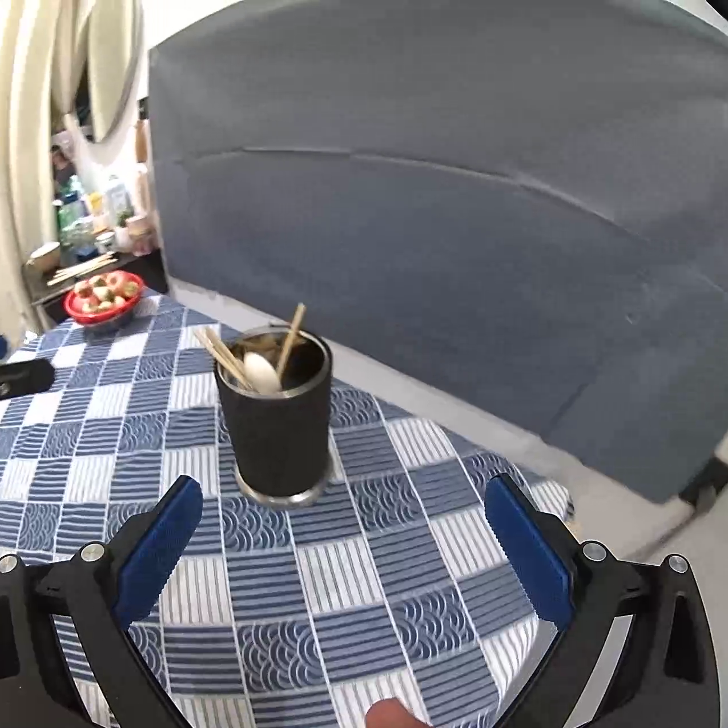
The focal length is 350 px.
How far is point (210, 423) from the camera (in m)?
0.453
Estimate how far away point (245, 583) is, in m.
0.295
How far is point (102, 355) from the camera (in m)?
0.556
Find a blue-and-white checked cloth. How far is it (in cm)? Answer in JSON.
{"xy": [284, 622], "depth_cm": 26.8}
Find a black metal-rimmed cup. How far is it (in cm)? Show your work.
Position in the image: (281, 434)
Edge pixels: (229, 432), (329, 412)
Size in the image = sqrt((329 - 229)**2 + (432 - 412)**2) = 102 px
Real size ~ 9.5 cm
Distance = focal length * real size / size in the image = 350 * 9.5 / 102 = 32.6 cm
